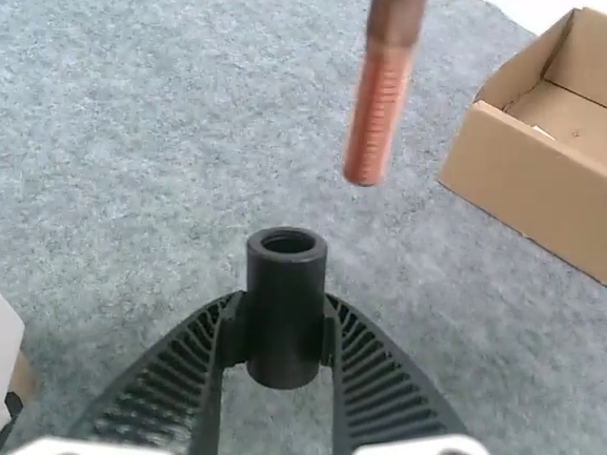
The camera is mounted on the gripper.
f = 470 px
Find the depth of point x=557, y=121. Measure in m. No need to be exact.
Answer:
0.38 m
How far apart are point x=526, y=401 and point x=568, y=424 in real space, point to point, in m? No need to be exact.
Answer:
0.02 m
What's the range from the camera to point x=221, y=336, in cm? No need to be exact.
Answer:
11 cm
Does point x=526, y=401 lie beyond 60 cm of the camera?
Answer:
no
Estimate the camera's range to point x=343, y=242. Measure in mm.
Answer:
286 mm
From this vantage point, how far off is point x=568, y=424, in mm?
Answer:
232 mm
